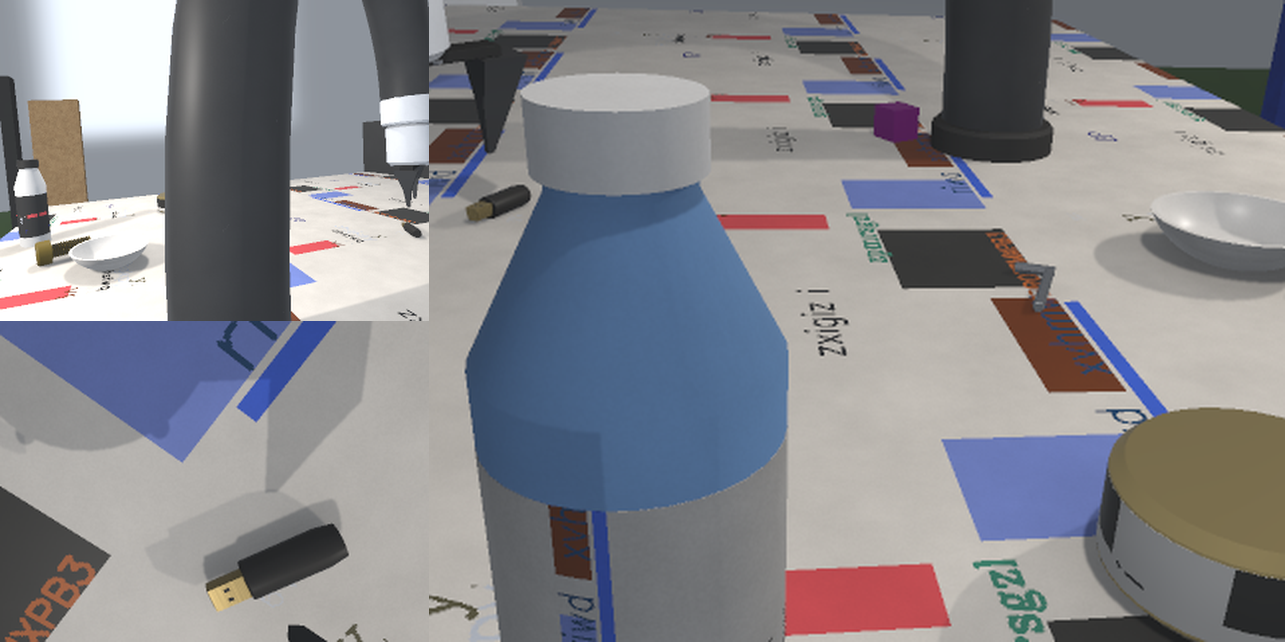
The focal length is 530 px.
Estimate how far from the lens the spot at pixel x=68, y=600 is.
16.7 cm.

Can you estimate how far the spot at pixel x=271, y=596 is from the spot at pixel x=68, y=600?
6.6 cm.

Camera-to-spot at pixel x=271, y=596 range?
17.8 cm.

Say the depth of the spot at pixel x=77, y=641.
17.3 cm.

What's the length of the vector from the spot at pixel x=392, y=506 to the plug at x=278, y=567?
4.2 cm.

